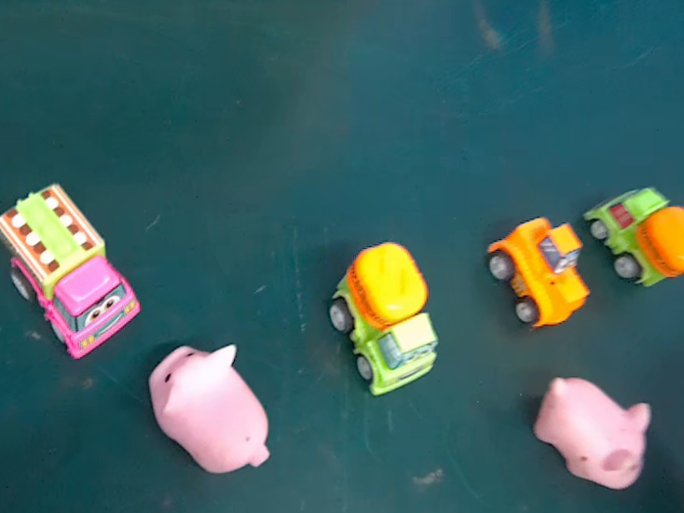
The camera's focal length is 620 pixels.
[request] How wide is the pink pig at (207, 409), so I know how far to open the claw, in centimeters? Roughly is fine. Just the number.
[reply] 3
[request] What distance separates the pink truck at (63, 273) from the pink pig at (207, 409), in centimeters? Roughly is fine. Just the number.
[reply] 6
